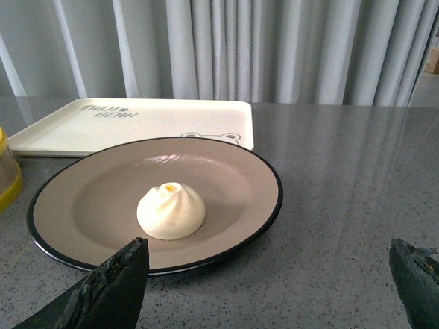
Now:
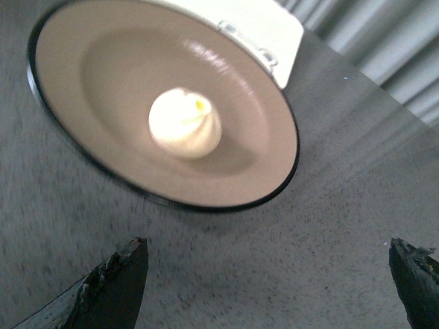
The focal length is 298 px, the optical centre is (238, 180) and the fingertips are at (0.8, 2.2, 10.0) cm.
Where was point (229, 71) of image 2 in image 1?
[196, 159]
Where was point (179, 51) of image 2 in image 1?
[149, 168]
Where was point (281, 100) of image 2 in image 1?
[246, 154]
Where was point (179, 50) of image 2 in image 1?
[148, 167]
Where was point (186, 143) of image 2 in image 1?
[174, 222]
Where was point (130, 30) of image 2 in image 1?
[104, 173]
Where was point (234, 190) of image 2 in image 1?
[232, 236]
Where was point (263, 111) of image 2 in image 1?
[236, 170]
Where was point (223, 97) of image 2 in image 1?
[200, 178]
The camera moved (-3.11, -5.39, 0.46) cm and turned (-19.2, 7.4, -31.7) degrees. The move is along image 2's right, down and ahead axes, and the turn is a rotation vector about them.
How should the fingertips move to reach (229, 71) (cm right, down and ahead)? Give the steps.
Same point in image 1: (196, 159)
Lens distortion: small
Corrected for the turn = (196, 159) rotated by (19.2, -7.4, 31.7) degrees = (200, 22)
Disparity in y = 22 - 71 = -49 px
Pixels from centre = 22 - 180 = -158 px
Depth = (focal length * move down - pixels from centre * move ahead) / disparity = (298 * (-5.39) - (-158) * 0.46) / (-49) = (-1606.22 - (-72.68)) / (-49) = -1533.54 / (-49) = 31.3 cm
Right of the camera = (x - centre x) * depth / focal length = (229 - 238) * 31.3 / 298 = -0.9 cm
Down from the camera = (y - centre y) * depth / focal length = (71 - 180) * 31.3 / 298 = -11.4 cm
From the fingertips = (right, down, depth) - fingertips = (-0.9, -11.4, 31.3) - (0.8, 2.2, 10.0) = (-1.7, -13.6, 21.3) cm
Between the fingers? no
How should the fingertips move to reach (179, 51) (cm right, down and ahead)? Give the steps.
Same point in image 1: (149, 168)
Lens distortion: small
Corrected for the turn = (149, 168) rotated by (19.2, -7.4, 31.7) degrees = (148, -1)
Disparity in y = -1 - 51 = -52 px
Pixels from centre = -1 - 180 = -181 px
Depth = (focal length * move down - pixels from centre * move ahead) / disparity = (298 * (-5.39) - (-181) * 0.46) / (-52) = (-1606.22 - (-83.26)) / (-52) = -1522.96 / (-52) = 29.3 cm
Right of the camera = (x - centre x) * depth / focal length = (179 - 238) * 29.3 / 298 = -5.8 cm
Down from the camera = (y - centre y) * depth / focal length = (51 - 180) * 29.3 / 298 = -12.7 cm
From the fingertips = (right, down, depth) - fingertips = (-5.8, -12.7, 29.3) - (0.8, 2.2, 10.0) = (-6.6, -14.9, 19.3) cm
Between the fingers? no
